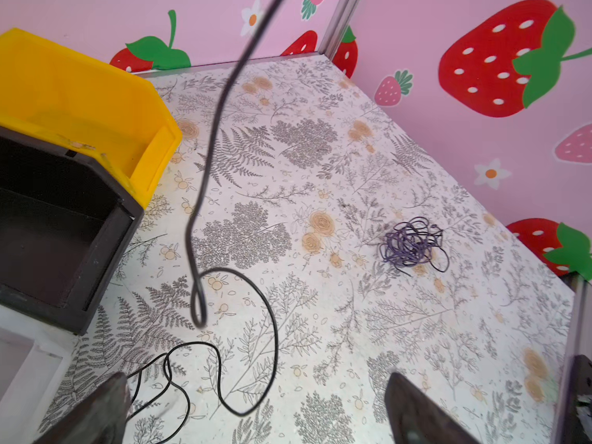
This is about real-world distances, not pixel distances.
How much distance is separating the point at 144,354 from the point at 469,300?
1.481 ft

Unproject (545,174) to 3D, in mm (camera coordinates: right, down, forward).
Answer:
(469, -82, 583)

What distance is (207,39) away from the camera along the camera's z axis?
1.562ft

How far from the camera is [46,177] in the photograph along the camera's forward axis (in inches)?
8.25

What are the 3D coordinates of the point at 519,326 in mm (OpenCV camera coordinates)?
(338, 152, 449)

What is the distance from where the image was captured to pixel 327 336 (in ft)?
0.98

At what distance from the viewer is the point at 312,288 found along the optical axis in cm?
32.5

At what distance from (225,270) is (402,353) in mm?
234

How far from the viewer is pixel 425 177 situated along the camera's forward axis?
1.889 feet

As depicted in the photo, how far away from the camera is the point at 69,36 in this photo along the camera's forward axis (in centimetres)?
32.3

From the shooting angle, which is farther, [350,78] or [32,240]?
[350,78]

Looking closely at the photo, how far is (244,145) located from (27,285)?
0.31 metres

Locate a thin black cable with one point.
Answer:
(208,174)

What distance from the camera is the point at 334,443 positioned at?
0.25 m

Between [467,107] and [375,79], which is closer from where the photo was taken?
[467,107]

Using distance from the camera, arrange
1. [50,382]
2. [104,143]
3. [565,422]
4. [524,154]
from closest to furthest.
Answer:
[50,382], [104,143], [565,422], [524,154]

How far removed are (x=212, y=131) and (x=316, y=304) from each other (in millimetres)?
280

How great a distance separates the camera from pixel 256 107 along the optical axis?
47.0 centimetres
